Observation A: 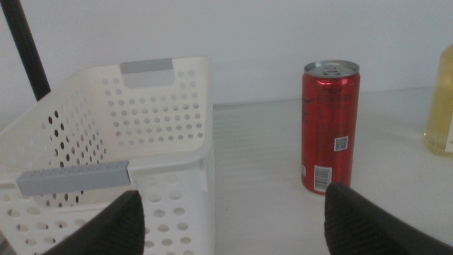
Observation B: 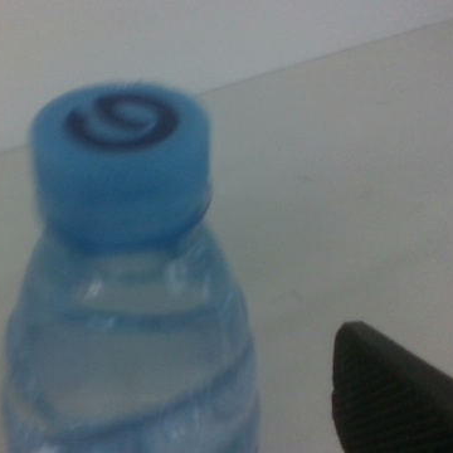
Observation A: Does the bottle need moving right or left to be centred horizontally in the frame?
left
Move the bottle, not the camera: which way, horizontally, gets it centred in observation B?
right
